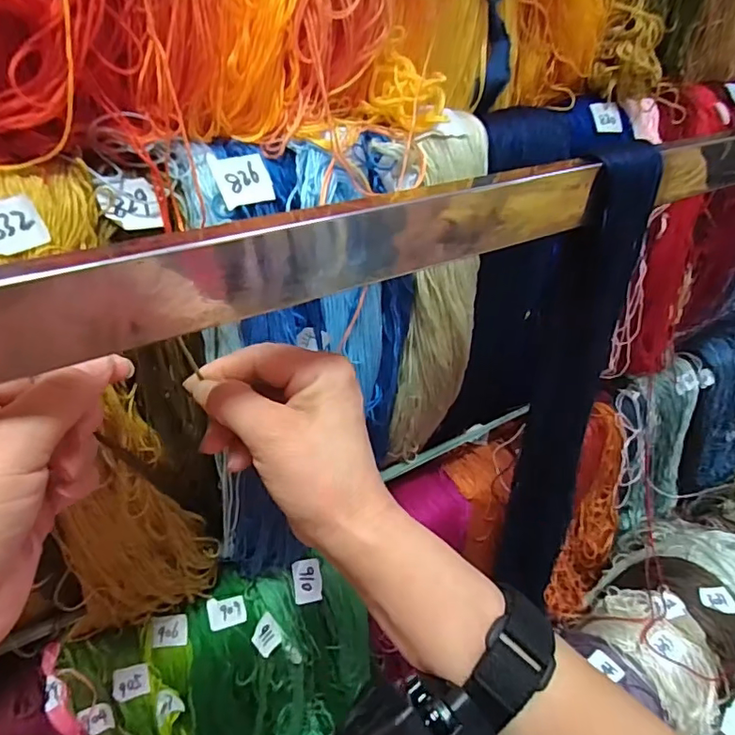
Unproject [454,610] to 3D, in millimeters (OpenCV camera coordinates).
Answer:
(35, 98, 215)

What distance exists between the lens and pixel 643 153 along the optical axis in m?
0.263

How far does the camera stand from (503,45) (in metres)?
0.323

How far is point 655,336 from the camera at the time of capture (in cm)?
49.1

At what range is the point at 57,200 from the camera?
21.0 cm

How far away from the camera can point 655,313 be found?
47.0 cm

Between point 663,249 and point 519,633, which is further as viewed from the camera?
point 663,249

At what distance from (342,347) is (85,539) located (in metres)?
0.167

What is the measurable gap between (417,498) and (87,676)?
0.265 meters

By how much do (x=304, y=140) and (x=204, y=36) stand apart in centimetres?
5.8

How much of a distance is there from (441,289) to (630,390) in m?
0.342

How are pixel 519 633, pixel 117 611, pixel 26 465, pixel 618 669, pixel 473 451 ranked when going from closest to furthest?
pixel 26 465
pixel 519 633
pixel 117 611
pixel 618 669
pixel 473 451

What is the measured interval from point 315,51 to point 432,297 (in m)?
0.148

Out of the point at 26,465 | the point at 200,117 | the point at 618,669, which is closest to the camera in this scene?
the point at 26,465

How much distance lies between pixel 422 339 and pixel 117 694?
0.290 metres

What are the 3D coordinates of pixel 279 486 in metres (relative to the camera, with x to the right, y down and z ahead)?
(-0.036, 0.048, 0.218)

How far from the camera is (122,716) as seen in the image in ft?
1.076

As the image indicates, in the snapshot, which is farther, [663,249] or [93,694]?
[663,249]

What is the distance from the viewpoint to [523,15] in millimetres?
327

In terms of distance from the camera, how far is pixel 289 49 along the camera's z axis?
0.240m

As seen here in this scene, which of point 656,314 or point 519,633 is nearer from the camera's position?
point 519,633

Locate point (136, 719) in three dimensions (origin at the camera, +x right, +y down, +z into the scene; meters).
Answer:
(-0.144, 0.219, 0.333)

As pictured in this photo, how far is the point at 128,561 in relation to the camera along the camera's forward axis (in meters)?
0.288
